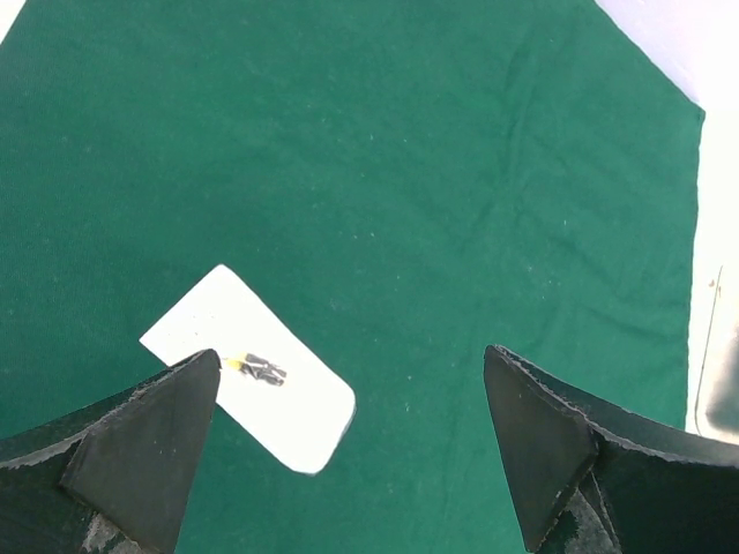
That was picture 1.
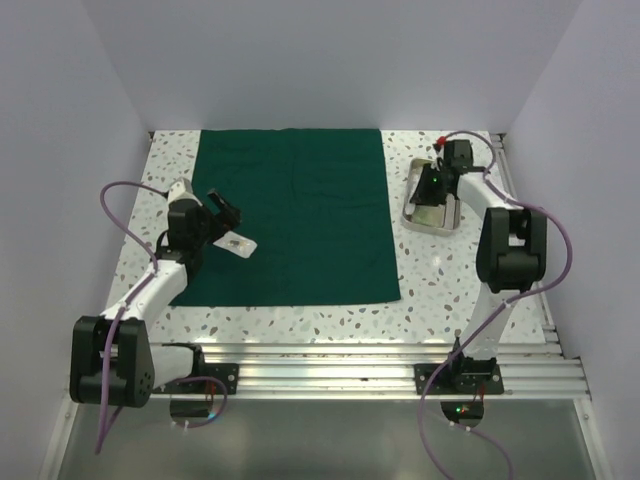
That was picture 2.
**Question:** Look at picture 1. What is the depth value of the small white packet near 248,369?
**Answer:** 234 mm

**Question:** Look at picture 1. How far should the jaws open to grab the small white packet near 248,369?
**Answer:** 51 mm

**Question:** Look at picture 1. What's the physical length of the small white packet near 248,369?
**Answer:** 116 mm

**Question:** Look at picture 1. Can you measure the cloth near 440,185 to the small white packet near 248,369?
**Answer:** 180 mm

